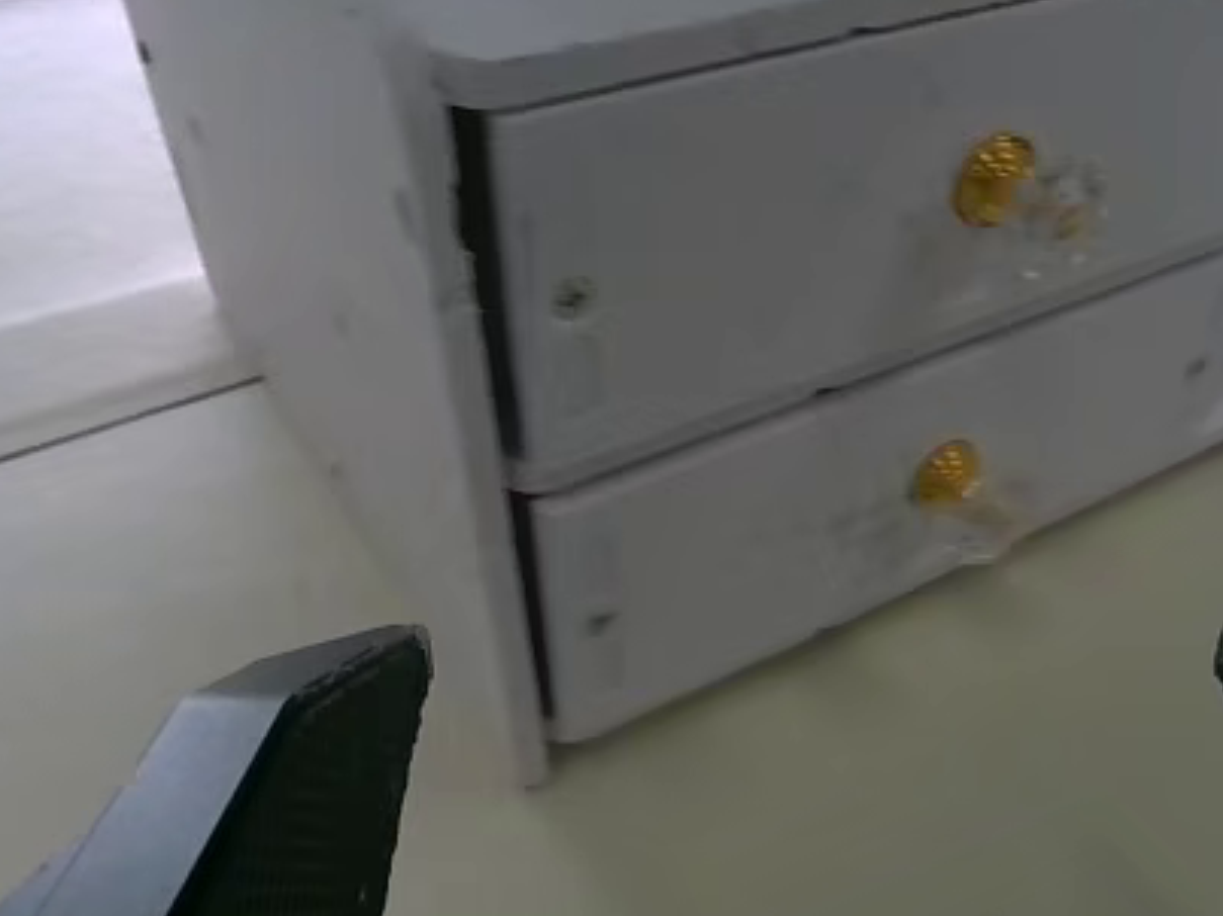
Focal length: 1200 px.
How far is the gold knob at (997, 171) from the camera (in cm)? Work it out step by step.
Real size ≈ 1.4 cm
Edges: (967, 223), (1018, 137)
Apparent size = √((1018 − 967)² + (223 − 137)²) = 100 px
Distance from the camera = focal length × real size / apparent size = 1200 × 1.4 / 100 = 16.8 cm
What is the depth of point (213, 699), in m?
0.077
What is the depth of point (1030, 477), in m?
0.233
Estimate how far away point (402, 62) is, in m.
0.137
